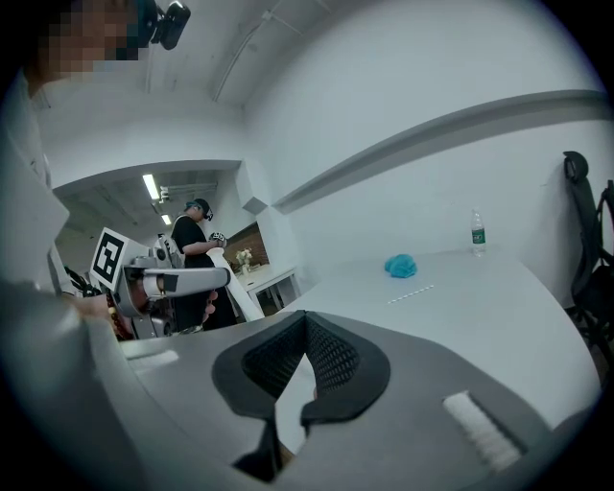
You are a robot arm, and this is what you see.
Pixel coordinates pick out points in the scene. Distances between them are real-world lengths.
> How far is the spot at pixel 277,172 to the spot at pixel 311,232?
About 74.0 cm.
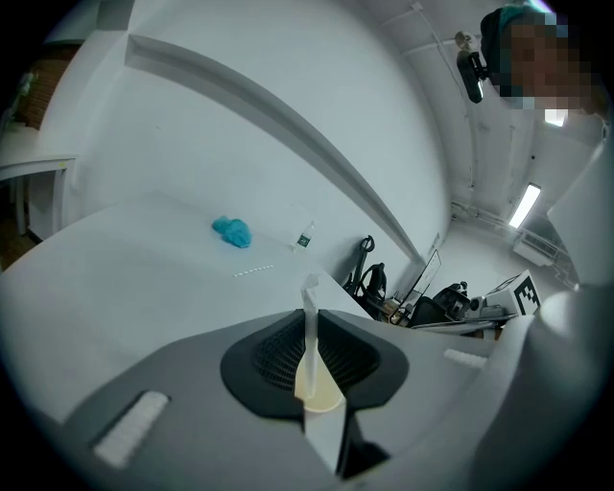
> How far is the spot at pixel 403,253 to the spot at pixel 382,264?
About 130.4 cm.
